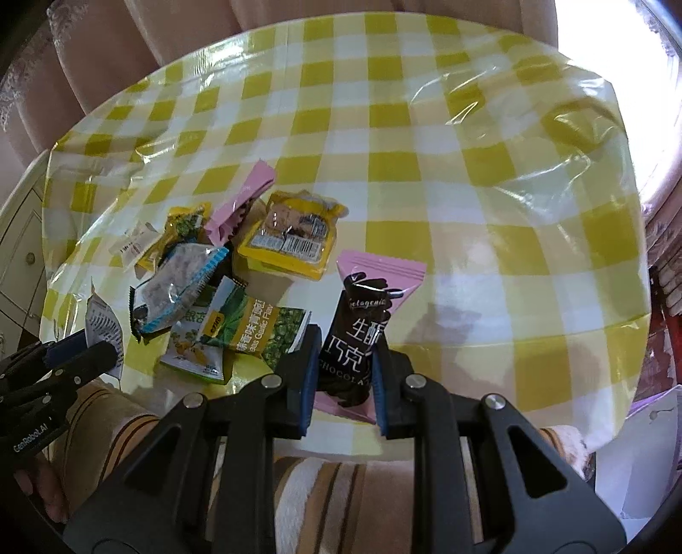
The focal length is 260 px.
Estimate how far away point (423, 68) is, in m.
0.321
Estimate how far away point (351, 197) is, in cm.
25.7
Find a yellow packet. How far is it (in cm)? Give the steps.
Pixel: (294, 237)
Edges: (258, 220), (331, 249)
Apparent size = √((331 - 258)² + (249 - 220)²) = 79 px
Actual size ≈ 7.0 cm
Distance = focal length · actual size / apparent size = 260 · 7.0 / 79 = 23.0 cm
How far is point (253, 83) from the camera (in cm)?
37.2
